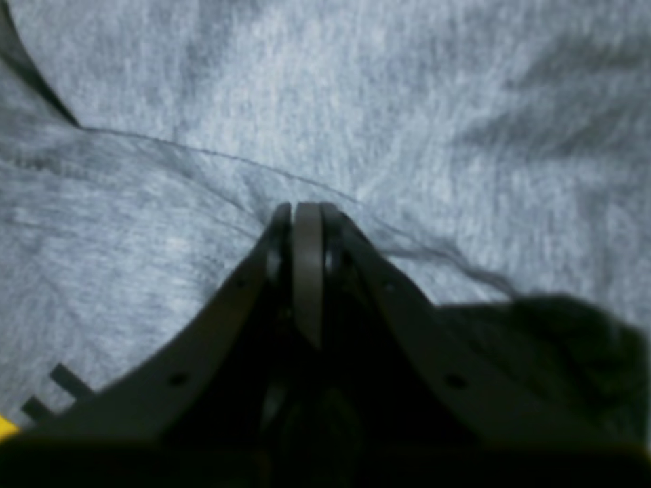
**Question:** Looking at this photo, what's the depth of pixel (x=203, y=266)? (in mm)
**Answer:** 138

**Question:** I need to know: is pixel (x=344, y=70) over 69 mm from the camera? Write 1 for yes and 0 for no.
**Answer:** 1

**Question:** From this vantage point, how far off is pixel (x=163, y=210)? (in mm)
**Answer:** 144

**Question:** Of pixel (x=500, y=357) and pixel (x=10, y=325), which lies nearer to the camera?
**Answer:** pixel (x=500, y=357)

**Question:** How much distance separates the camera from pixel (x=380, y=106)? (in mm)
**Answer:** 127

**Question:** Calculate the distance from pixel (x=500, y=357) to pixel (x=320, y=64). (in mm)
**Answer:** 111

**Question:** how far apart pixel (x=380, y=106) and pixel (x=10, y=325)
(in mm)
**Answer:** 174

